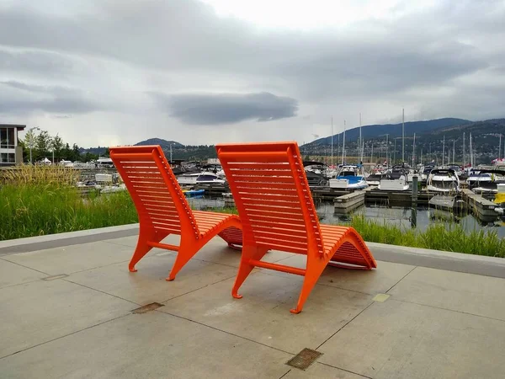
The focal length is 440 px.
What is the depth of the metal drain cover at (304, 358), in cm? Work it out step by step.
Edge pixels: (285, 363), (322, 353)
Physical size ≈ 25.3 cm
Size in pixels = √((322 − 285)² + (363 − 353)²) = 38 px
Depth = focal length × physical size / size in pixels = 440 × 25.3 / 38 = 292.9 cm
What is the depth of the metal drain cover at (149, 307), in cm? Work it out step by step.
Edge pixels: (132, 313), (162, 303)
Physical size ≈ 28.1 cm
Size in pixels = √((162 − 132)² + (313 − 303)²) = 32 px
Depth = focal length × physical size / size in pixels = 440 × 28.1 / 32 = 386.4 cm
